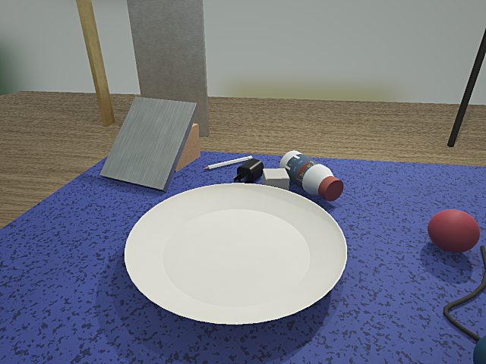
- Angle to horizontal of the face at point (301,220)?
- About 29°.
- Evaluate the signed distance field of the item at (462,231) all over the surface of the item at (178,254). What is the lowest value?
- About 9.1 centimetres.
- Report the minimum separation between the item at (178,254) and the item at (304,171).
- About 3.2 centimetres.
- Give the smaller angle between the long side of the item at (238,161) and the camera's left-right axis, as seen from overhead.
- About 32°.
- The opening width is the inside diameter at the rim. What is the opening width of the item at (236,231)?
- About 20.5 centimetres.
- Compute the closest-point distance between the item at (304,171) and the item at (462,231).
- About 10.1 centimetres.
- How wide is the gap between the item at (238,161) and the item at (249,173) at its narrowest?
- About 4.2 centimetres.
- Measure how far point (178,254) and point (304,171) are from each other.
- About 19.5 centimetres.
